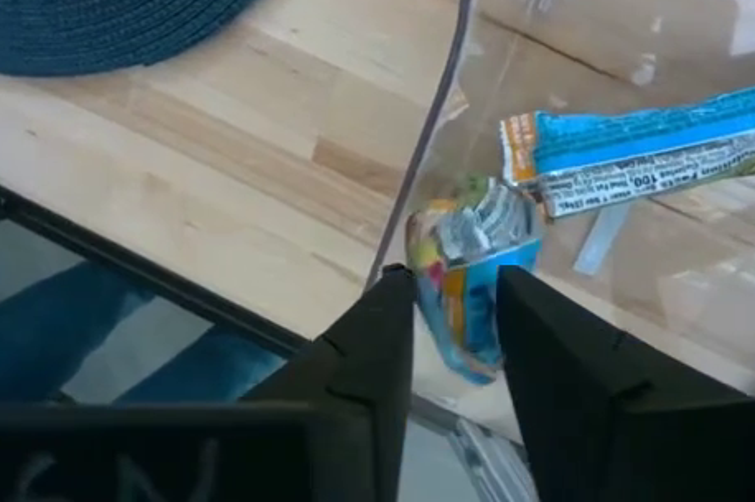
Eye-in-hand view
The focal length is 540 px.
Sliding the blue-wrapped bar at (731, 140) toward the granola bar at (457, 313)? Push it left or right, as the camera sees it?
left
Would the granola bar at (457, 313) have to move leftward in the image to sit directly above or below the blue-wrapped bar at (731, 140)?
no
For a time-of-flight sensor at the lens, would the blue-wrapped bar at (731, 140) or the granola bar at (457, 313) return its echo later? Answer the granola bar at (457, 313) or the blue-wrapped bar at (731, 140).
the blue-wrapped bar
If a lamp at the camera lit two equally pale objects, which would get more light, the granola bar at (457, 313) or the blue-wrapped bar at (731, 140)?
the granola bar
